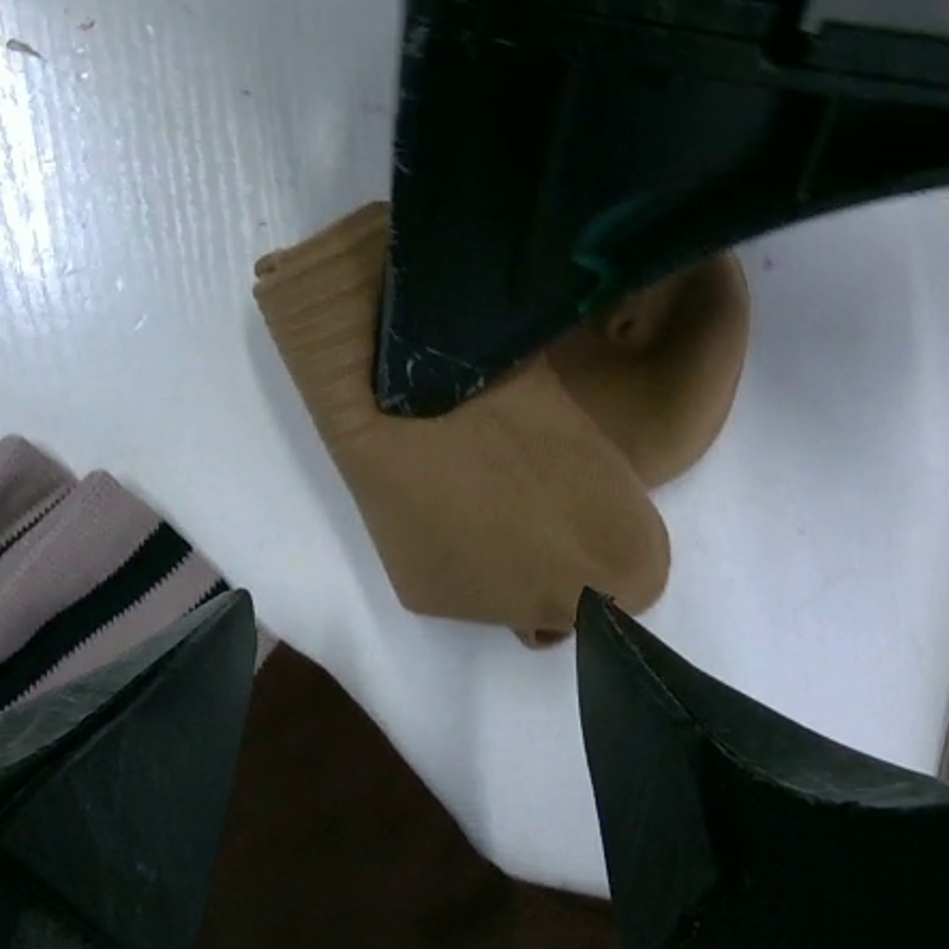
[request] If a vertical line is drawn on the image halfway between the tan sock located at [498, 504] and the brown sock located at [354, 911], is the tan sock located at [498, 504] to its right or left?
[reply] right
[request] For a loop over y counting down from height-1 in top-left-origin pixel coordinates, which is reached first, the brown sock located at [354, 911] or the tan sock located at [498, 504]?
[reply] the brown sock
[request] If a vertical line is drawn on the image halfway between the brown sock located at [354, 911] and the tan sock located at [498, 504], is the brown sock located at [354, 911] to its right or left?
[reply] left
